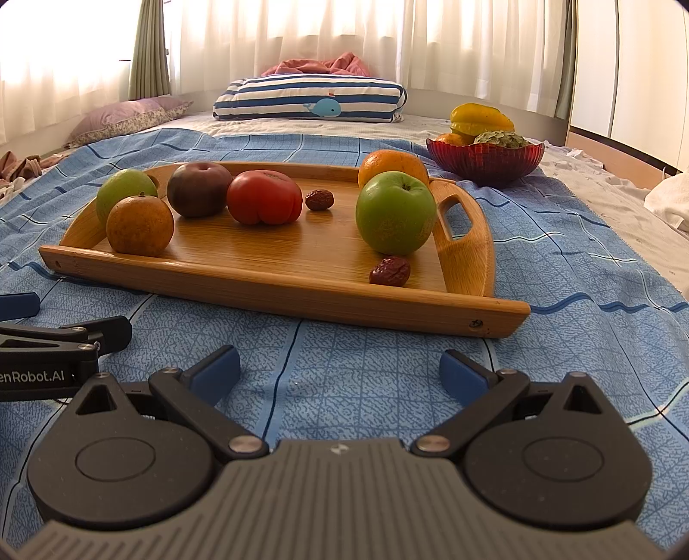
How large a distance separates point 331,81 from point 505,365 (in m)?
1.131

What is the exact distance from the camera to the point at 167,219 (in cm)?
20.7

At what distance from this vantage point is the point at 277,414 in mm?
127

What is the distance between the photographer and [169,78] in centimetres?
141.6

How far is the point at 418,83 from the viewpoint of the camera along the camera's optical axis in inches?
54.83

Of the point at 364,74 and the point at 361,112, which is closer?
the point at 361,112

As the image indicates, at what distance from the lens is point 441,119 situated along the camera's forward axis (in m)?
1.402

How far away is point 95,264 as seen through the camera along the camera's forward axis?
186mm

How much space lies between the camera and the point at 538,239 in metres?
0.276

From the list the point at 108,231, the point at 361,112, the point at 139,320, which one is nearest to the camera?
the point at 139,320

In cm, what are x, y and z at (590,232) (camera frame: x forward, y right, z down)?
(32.7, 32.9, -5.5)

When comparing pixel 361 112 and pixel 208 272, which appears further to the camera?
pixel 361 112

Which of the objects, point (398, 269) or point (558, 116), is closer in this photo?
point (398, 269)

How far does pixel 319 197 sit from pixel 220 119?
109.8 cm

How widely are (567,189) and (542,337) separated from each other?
0.433 meters

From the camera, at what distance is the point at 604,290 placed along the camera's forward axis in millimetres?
203

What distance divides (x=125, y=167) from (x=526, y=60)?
1.832 meters

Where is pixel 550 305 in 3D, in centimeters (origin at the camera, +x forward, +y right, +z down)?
(19.6, 15.2, 2.2)

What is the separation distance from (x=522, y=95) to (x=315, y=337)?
1816 mm

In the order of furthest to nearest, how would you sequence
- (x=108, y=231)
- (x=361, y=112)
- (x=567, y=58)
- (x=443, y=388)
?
(x=567, y=58) > (x=361, y=112) > (x=108, y=231) > (x=443, y=388)

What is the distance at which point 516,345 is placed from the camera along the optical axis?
0.548 ft

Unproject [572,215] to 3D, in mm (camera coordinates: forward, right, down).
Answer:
(350, 317, -81)

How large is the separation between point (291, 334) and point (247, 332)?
25 millimetres
